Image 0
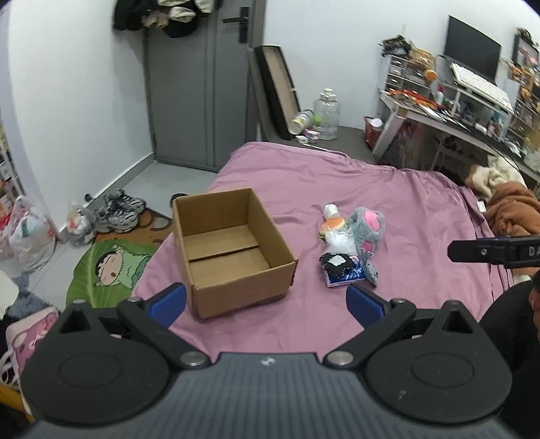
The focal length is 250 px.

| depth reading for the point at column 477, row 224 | 24 inches |
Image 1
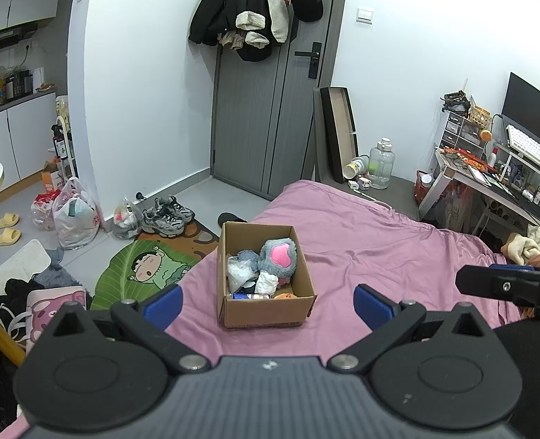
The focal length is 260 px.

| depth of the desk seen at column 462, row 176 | 28 inches |
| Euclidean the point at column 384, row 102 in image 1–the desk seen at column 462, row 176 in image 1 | 25 inches |
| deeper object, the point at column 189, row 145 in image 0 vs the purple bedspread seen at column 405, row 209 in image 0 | the point at column 189, row 145 in image 0 |
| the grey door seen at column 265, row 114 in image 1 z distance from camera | 60 inches |
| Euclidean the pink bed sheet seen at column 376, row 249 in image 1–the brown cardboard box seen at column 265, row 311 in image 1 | 16 inches |
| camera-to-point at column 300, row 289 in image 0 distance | 17 inches |
